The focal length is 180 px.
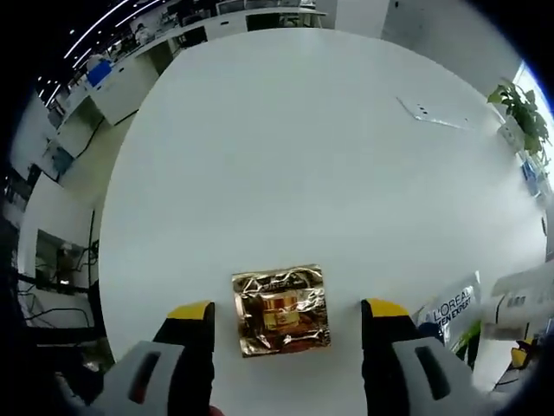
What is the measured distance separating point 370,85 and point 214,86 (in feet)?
0.787

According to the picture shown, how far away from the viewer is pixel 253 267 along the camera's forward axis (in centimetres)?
12.5

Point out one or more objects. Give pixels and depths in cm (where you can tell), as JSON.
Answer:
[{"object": "gold foil packet", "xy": [281, 310], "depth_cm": 11.4}, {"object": "white bottle", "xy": [525, 300]}, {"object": "white counter", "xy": [312, 147], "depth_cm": 15.9}, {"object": "flat clear sheet", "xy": [435, 113]}]

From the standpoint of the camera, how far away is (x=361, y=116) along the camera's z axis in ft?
0.580

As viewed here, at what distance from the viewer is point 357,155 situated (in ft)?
0.513

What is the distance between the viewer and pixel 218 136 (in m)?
0.167

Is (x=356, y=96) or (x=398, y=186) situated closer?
(x=398, y=186)

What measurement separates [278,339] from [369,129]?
8.48 inches

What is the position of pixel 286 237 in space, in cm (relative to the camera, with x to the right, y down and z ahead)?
(0.1, 1.4, 13.1)

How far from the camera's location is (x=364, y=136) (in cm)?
16.5

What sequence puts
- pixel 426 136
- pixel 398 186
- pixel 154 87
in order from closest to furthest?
pixel 398 186 → pixel 426 136 → pixel 154 87

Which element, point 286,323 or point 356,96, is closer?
point 286,323

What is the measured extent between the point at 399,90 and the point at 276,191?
0.959 ft

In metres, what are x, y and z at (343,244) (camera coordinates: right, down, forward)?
(0.043, 0.019, 0.129)

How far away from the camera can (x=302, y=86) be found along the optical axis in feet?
0.650

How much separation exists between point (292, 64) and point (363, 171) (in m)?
0.236

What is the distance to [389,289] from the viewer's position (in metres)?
0.117

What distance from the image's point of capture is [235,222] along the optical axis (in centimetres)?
13.6
